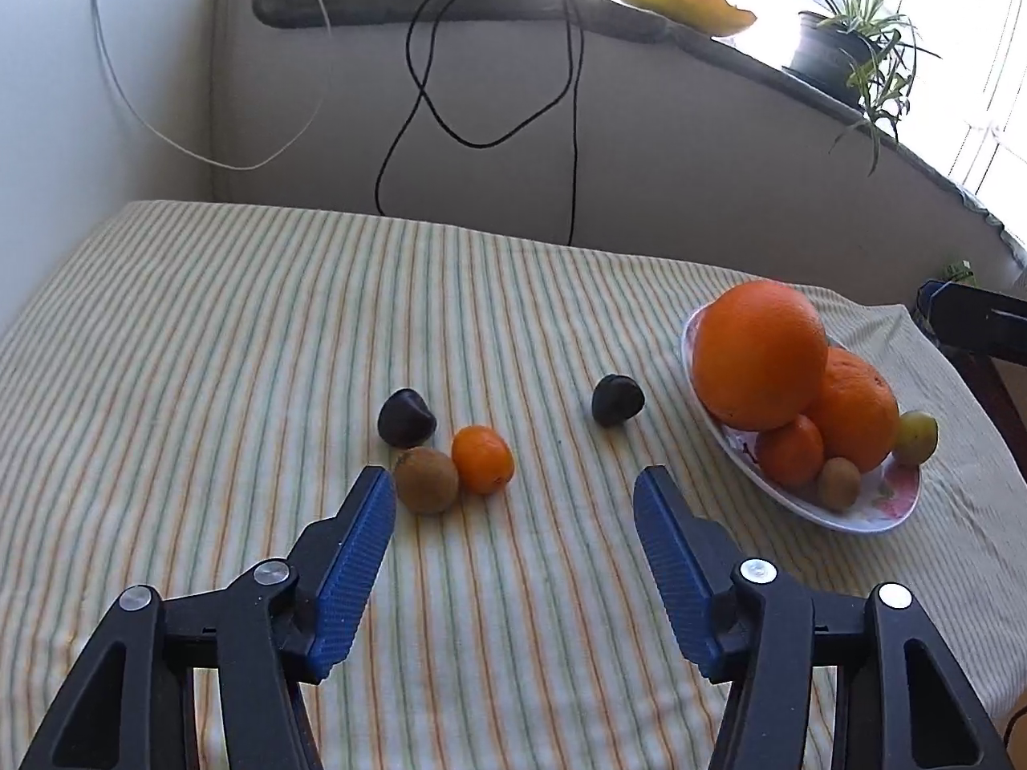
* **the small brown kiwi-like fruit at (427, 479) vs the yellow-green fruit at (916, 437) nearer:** small brown kiwi-like fruit
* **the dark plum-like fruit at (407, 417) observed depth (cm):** 19.8
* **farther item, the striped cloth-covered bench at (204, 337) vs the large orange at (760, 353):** striped cloth-covered bench
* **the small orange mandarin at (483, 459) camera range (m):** 0.187
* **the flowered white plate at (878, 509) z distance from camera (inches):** 7.8
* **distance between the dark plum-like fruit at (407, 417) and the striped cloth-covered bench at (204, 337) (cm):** 12.2
